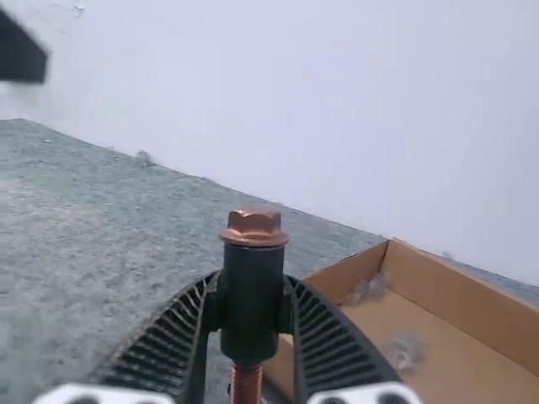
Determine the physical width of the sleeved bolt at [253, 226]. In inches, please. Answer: Around 0.4 inches.
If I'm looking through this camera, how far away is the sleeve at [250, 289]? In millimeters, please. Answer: Around 116 millimeters.
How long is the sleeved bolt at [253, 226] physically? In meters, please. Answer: Around 0.017 meters.
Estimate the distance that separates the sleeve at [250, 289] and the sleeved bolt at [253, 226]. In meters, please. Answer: Around 0.019 meters.
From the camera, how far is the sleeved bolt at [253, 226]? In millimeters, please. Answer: Around 115 millimeters.
